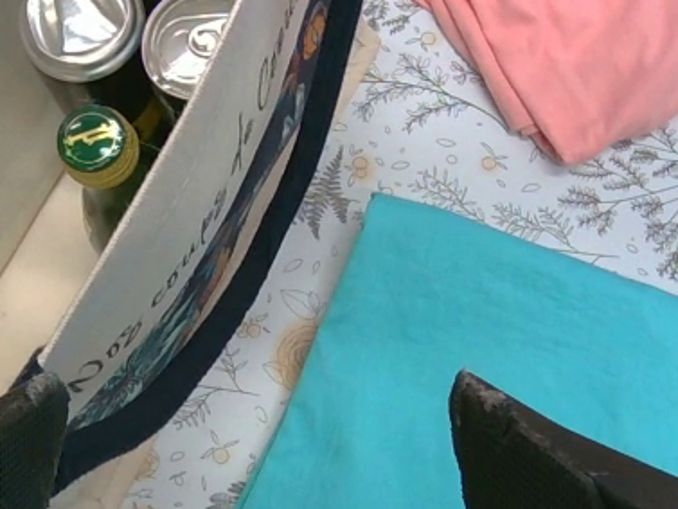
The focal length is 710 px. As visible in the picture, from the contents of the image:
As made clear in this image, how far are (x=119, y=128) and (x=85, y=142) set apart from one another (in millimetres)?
13

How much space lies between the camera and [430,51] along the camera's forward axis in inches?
18.26

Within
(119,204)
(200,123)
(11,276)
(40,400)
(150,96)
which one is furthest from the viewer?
(11,276)

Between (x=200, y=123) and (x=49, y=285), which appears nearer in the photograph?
(x=200, y=123)

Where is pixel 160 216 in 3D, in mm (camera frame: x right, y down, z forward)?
(-48, -10, 189)

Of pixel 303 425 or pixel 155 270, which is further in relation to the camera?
pixel 303 425

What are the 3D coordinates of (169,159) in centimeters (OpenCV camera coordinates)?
(-4.4, -2.4, 18.0)

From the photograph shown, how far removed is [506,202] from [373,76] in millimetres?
114

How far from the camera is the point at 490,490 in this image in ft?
0.404

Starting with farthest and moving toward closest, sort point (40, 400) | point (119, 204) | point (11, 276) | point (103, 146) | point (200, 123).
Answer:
point (11, 276) → point (119, 204) → point (103, 146) → point (200, 123) → point (40, 400)

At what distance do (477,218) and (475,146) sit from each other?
0.150ft

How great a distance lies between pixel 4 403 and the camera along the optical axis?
4.49 inches

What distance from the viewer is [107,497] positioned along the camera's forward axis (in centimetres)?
39.3

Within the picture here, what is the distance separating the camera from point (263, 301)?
1.388ft

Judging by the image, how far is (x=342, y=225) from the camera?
0.436 meters

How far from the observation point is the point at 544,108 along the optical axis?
1.443 ft

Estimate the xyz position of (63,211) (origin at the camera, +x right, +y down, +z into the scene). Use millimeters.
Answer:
(-171, -27, 426)

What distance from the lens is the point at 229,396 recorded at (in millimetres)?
410

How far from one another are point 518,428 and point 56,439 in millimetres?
88

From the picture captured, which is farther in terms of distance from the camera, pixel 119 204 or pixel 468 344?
pixel 468 344

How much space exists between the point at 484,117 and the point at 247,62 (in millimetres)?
286

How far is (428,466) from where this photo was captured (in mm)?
382

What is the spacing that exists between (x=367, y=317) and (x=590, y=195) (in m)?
0.163
